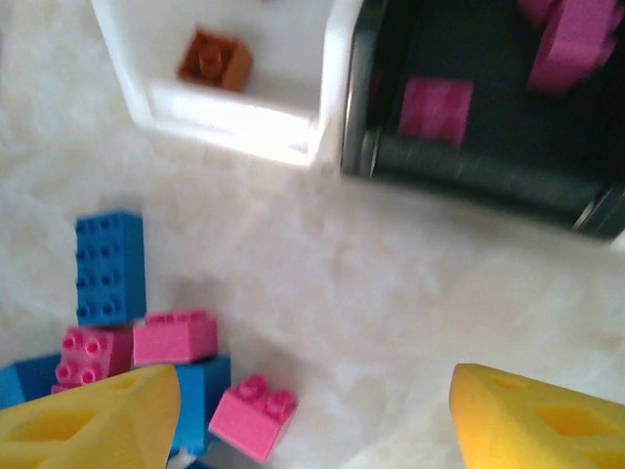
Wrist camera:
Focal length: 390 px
the black bin at (469,167) side relative to gripper (left/right)	right
Wrist-cam up/down from the tool axis toward the black bin at (469,167)	up
distance from camera to the black bin at (469,167)	16.2 cm
